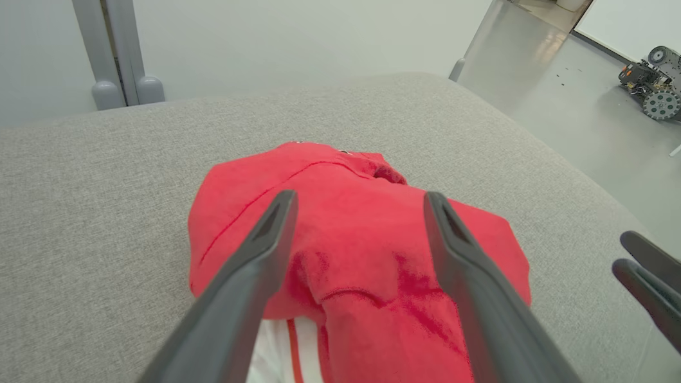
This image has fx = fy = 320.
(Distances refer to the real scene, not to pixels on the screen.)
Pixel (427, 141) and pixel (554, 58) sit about 274 cm from each other.
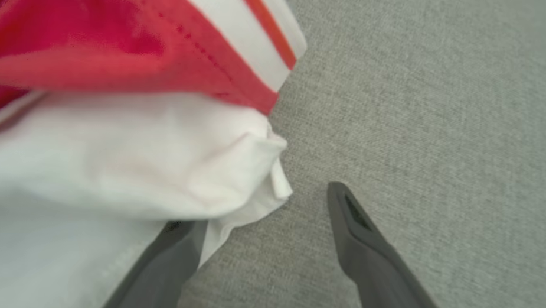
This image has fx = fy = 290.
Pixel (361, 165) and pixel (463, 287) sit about 6 cm from each other.
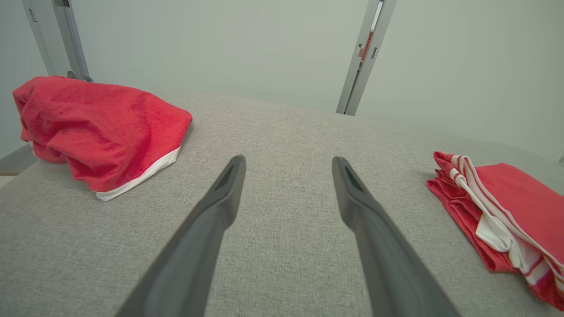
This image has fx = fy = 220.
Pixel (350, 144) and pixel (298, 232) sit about 20 cm from each other.
